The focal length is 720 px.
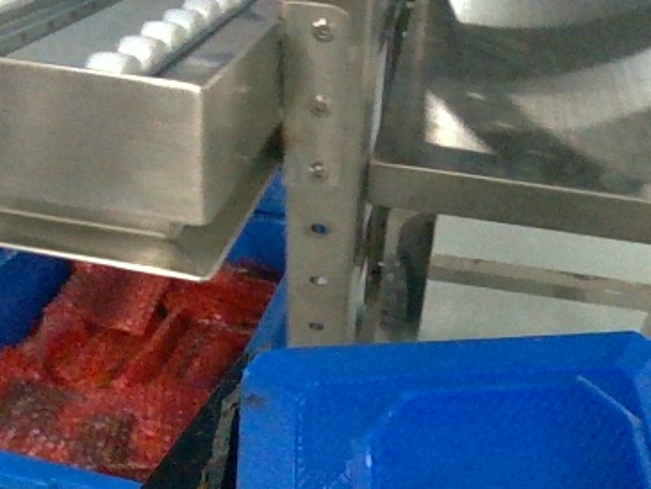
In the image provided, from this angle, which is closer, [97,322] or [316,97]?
[316,97]

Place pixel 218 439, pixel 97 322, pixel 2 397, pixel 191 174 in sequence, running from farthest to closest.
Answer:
1. pixel 97 322
2. pixel 2 397
3. pixel 191 174
4. pixel 218 439

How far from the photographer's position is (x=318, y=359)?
7.4 centimetres

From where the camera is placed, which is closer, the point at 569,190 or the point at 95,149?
the point at 95,149

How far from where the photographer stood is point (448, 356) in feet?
0.231

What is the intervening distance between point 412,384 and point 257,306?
2.929 feet

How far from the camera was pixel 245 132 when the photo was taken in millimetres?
375

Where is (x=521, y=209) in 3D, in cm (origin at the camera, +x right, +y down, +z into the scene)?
(14.3, -2.5, 51.5)

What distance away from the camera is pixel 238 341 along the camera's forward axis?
0.939 m

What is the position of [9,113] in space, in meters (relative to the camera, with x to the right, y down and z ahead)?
(-0.138, -0.058, 0.326)

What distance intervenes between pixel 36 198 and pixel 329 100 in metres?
0.179

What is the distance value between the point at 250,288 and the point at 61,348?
23.8 centimetres

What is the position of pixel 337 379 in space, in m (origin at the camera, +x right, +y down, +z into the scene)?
(0.001, 0.013, 0.072)

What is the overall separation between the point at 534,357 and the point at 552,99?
0.588m

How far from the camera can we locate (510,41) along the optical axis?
706 millimetres

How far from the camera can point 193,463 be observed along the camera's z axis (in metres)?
0.072

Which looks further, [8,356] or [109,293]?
[109,293]

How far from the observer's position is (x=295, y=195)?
19.37 inches

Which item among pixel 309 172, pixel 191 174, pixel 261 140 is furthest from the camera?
pixel 309 172

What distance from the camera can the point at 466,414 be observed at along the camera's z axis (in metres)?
0.068

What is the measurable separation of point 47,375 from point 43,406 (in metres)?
0.052

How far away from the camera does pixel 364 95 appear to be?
1.455ft

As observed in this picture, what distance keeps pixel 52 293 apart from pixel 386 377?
97.5 centimetres
